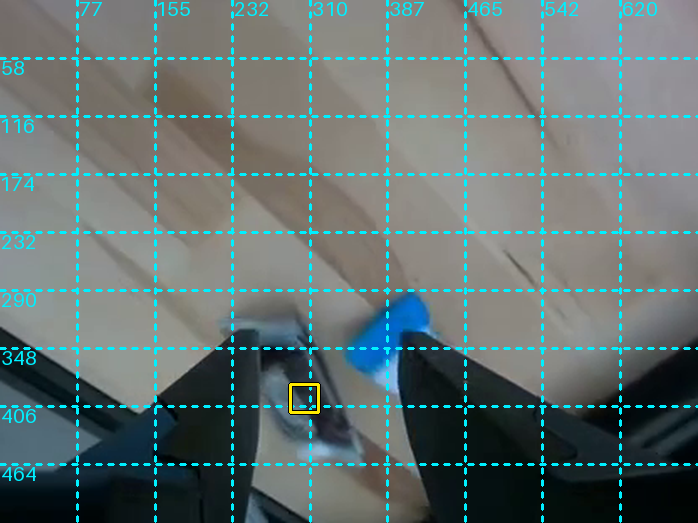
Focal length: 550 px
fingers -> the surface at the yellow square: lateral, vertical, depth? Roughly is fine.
Left 6mm, then down 62mm, then forward 79mm.
